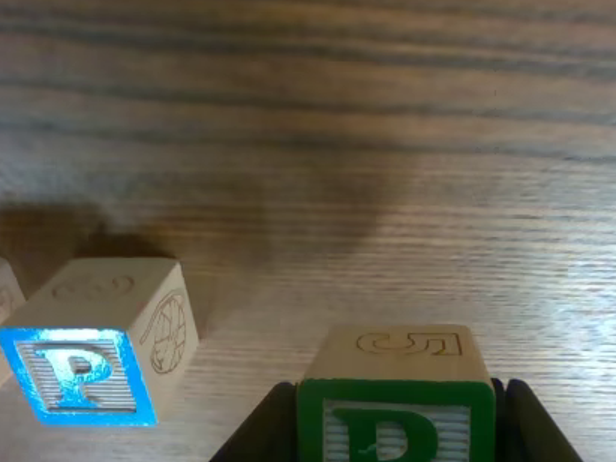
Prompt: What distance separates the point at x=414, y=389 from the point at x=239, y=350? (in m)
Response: Straight-line distance, the point at x=414, y=389 to the point at x=239, y=350: 0.086 metres.

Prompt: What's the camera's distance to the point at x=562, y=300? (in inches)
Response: Seen from the camera, the point at x=562, y=300 lies at a depth of 4.9 inches.

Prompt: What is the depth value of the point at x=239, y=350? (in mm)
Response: In this image, the depth of the point at x=239, y=350 is roughly 148 millimetres.

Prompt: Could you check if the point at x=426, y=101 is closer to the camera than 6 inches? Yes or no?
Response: yes

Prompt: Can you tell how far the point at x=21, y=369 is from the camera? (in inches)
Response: Relative to the camera, the point at x=21, y=369 sits at a depth of 4.6 inches.

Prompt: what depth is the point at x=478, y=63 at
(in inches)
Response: Relative to the camera, the point at x=478, y=63 sits at a depth of 4.0 inches.

